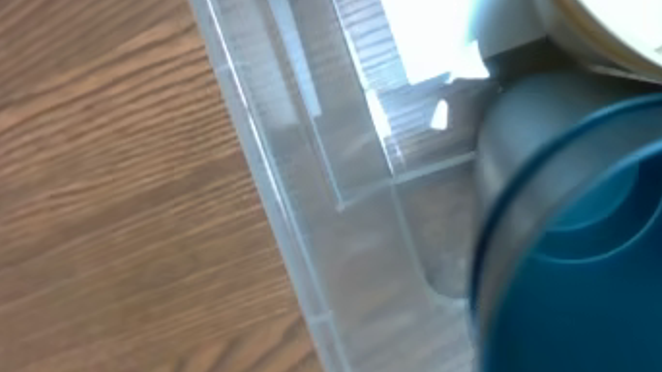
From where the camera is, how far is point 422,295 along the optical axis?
1.071 feet

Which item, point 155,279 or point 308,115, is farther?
point 155,279

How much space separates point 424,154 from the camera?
0.313 m

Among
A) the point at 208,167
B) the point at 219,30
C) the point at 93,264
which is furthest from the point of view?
the point at 93,264

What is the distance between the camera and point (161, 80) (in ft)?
1.109

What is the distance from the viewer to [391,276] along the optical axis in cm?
32.8

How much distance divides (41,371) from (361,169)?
221 mm

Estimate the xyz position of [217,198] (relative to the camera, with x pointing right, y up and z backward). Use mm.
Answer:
(-58, -7, -342)

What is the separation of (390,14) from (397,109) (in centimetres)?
4.6

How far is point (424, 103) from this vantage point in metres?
0.308

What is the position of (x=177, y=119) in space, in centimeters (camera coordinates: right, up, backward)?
(-7.7, 3.4, -34.0)

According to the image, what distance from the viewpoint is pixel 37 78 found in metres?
0.352

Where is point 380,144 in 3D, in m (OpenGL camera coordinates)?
(0.026, 0.021, -0.317)

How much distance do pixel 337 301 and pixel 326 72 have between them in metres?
0.149

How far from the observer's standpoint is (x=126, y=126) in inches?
13.65

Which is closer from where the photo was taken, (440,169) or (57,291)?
(440,169)

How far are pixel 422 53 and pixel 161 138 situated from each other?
14.3 cm

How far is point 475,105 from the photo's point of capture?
11.91 inches

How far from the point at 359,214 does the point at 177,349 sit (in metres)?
0.131

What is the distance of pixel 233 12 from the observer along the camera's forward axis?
7.60 inches

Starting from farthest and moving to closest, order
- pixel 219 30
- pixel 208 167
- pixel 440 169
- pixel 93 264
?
1. pixel 93 264
2. pixel 208 167
3. pixel 440 169
4. pixel 219 30

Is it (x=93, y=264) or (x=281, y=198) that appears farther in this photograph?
(x=93, y=264)

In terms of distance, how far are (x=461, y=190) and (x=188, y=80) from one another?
15.0 cm
